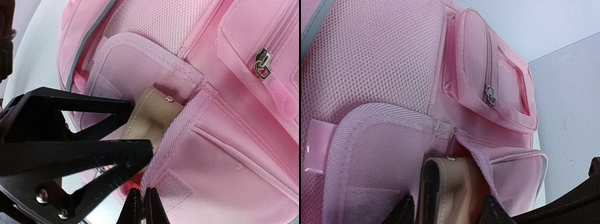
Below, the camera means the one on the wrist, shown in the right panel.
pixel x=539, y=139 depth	62.3 centimetres
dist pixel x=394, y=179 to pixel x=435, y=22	11.6 centimetres
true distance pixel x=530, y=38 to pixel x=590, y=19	25.4 centimetres
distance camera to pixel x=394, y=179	9.1 centimetres
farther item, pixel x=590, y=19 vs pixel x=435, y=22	Pixel x=590, y=19
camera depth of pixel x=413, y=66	10.9 centimetres
